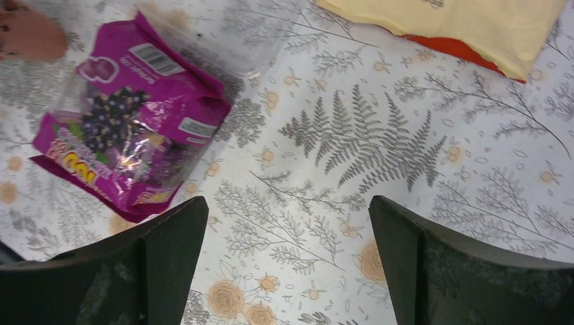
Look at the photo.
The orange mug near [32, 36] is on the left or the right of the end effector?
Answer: left
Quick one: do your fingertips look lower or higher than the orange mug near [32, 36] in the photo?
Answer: Lower
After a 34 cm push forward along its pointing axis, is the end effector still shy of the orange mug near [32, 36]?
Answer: No
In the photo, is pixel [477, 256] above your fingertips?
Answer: No
